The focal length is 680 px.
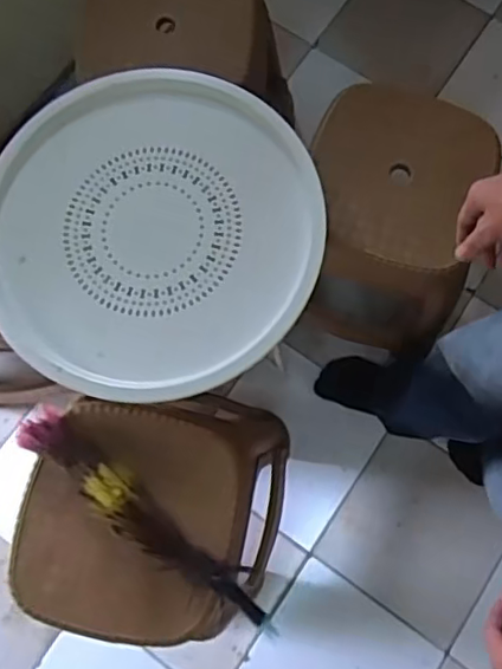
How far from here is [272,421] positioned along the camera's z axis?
1271 millimetres

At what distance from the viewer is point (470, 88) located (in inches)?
55.27

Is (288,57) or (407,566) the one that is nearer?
(407,566)

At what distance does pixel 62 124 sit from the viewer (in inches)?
35.61

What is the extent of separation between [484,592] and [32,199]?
1014 millimetres

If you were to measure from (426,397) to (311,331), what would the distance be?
0.288m

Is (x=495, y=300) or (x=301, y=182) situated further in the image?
(x=495, y=300)

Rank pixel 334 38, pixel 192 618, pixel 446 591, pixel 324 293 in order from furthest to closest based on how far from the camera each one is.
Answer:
1. pixel 334 38
2. pixel 446 591
3. pixel 324 293
4. pixel 192 618

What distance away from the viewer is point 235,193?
2.942 ft

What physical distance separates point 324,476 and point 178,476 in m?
0.470

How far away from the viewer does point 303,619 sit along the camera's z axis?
1.262m

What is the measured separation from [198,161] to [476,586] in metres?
0.904

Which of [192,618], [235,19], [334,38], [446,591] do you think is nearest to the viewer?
[192,618]

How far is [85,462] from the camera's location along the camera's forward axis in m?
0.872

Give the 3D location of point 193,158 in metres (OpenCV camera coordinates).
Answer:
(-0.077, -0.237, 0.906)

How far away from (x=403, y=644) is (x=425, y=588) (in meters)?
0.102

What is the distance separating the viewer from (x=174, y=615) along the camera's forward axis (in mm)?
869

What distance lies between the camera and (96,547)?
88.7cm

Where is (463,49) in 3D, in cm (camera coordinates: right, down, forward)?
(46.1, -62.1, 139.6)

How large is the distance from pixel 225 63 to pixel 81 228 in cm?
36.5

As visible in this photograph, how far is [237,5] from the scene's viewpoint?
38.59 inches

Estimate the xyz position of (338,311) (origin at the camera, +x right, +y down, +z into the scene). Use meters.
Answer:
(0.152, -0.042, 1.185)

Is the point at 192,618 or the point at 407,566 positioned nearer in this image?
the point at 192,618
